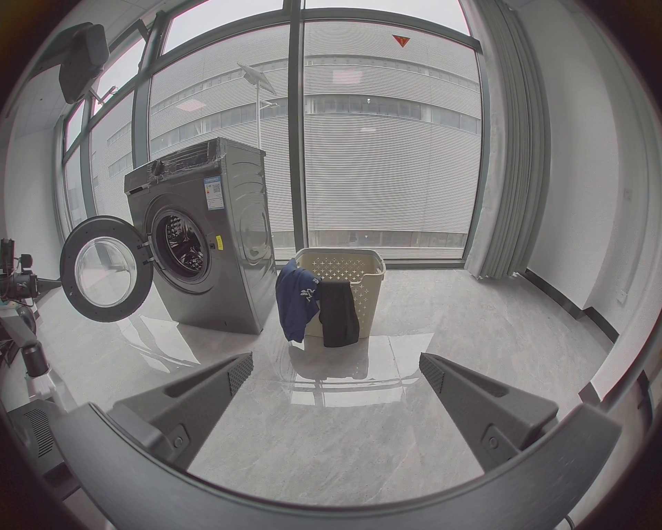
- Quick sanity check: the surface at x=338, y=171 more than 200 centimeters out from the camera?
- No.
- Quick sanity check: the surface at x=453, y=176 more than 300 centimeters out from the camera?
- No.
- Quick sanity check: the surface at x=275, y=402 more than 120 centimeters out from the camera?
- No.
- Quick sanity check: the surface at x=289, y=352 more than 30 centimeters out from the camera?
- Yes.
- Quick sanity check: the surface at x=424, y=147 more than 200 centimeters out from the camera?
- No.
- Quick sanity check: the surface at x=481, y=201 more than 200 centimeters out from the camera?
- No.
